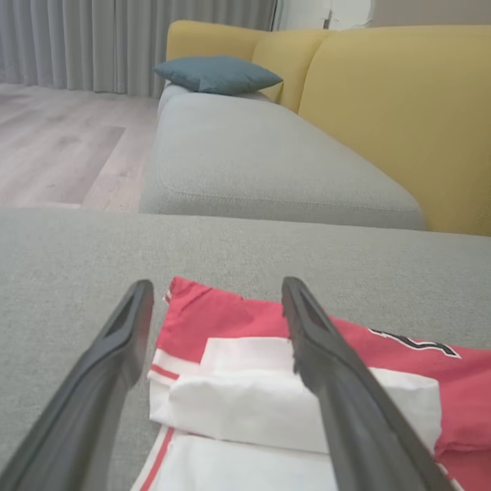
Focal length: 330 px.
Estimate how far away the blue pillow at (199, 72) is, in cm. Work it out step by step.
True size ≈ 64.7 cm
Opposite edges: (155, 68), (282, 81)
Size in the image = √((282 - 155)² + (81 - 68)²) = 128 px
Depth = focal length × true size / size in the image = 330 × 64.7 / 128 = 166.8 cm
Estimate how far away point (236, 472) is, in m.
0.157
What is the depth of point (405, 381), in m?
0.156
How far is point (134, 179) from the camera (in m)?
1.477
